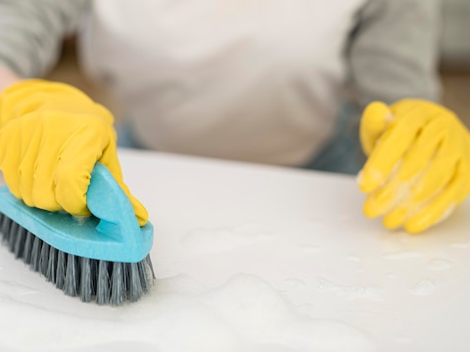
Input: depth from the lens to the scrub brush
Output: About 87.4 centimetres.
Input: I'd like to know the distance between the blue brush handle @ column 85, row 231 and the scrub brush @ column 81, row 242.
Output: About 1.9 centimetres.
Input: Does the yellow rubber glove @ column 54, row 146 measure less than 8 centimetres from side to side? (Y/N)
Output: N.
